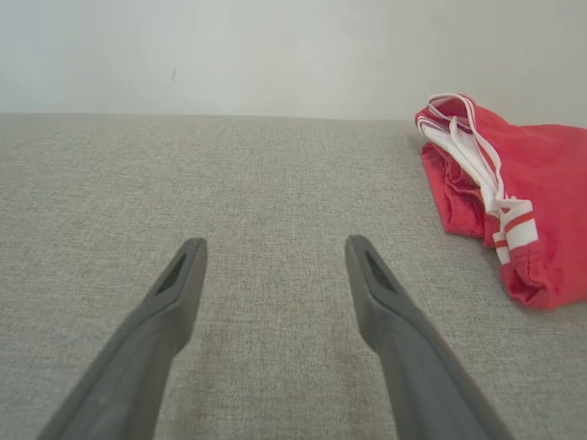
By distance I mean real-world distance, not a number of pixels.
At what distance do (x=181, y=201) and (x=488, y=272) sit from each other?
0.584 ft

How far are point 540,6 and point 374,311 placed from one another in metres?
0.546

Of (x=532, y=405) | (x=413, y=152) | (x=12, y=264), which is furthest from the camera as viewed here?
(x=413, y=152)

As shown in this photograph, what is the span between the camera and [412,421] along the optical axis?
2.53 inches

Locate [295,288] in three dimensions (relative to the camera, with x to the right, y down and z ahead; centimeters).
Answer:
(0.1, 3.3, 16.3)

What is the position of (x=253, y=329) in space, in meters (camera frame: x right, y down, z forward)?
(-0.017, 0.047, 0.146)

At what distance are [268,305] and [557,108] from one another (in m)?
0.575

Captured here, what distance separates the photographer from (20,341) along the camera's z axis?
0.440 ft

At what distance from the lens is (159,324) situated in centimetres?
7.5

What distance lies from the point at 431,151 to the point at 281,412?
0.232 m

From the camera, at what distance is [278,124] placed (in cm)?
33.6

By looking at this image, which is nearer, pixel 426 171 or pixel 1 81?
pixel 426 171

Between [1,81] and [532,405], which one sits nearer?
[532,405]

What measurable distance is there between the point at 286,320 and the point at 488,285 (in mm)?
105

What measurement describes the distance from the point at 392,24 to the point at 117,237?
0.435 metres

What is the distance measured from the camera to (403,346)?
7.4 centimetres

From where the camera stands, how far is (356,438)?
117 millimetres

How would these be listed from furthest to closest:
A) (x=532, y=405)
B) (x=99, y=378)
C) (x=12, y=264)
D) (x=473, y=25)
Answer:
(x=473, y=25) > (x=12, y=264) > (x=532, y=405) > (x=99, y=378)

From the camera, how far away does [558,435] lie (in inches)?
4.76

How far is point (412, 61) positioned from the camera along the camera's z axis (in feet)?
1.569

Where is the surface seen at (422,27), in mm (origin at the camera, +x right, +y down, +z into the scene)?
(165, -248, 455)

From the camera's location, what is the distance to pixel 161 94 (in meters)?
0.502

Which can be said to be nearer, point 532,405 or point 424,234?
point 532,405
